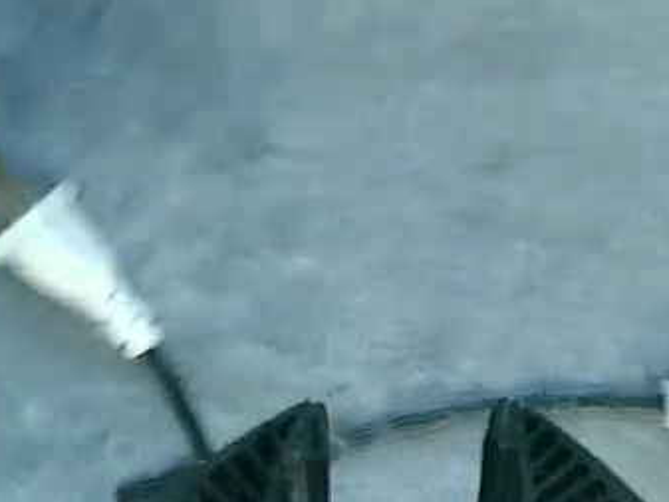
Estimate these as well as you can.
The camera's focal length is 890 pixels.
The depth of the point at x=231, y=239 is 21.3cm.
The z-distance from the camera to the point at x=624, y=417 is 22.0cm.
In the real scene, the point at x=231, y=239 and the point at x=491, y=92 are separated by 7.2cm, point to point.
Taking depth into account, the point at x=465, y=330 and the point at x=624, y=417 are 4.7cm apart.
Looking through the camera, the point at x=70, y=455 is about 21.4cm away.
